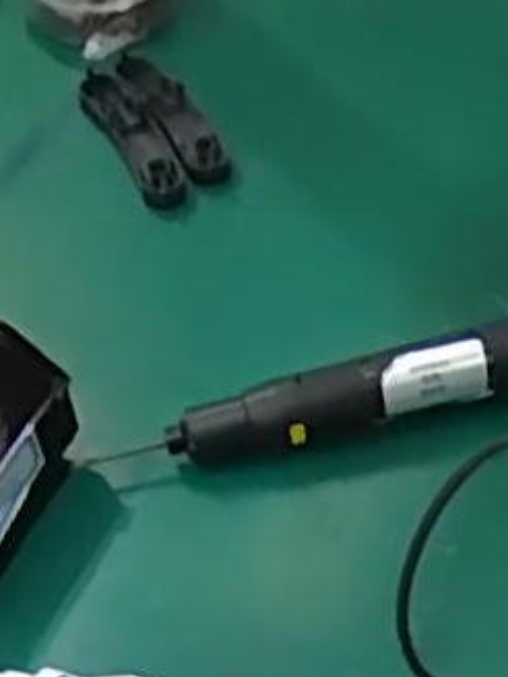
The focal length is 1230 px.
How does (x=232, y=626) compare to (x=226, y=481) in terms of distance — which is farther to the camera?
(x=226, y=481)

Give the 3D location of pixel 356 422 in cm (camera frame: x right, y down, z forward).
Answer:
(4.9, 4.0, 58.6)

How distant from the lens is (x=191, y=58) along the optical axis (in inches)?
32.96

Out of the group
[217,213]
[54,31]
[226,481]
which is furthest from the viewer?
[54,31]

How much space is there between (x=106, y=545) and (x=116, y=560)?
1.1cm

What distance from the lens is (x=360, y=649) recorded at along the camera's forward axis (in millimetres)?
511

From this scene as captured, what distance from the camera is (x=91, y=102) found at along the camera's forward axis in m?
0.809

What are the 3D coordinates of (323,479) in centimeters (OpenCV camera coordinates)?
(3.3, 6.7, 58.0)

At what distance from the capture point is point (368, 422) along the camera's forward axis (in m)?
0.587

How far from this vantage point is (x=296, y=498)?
1.881 feet

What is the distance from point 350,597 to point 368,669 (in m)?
0.037

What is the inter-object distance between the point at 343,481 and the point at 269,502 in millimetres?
36

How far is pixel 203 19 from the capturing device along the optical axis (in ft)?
2.923

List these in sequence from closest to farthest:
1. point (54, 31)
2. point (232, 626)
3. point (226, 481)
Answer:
point (232, 626) → point (226, 481) → point (54, 31)

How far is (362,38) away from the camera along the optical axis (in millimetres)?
858

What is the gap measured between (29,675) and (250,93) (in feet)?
1.446

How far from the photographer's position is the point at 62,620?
0.535 m

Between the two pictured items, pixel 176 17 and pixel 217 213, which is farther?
pixel 176 17

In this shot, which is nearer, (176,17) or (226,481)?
(226,481)

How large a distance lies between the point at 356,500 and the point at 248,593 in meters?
0.068

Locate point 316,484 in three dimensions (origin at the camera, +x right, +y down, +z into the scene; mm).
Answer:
(30, 69, 579)

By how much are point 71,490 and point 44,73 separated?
0.364 meters

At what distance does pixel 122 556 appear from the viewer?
1.837 feet
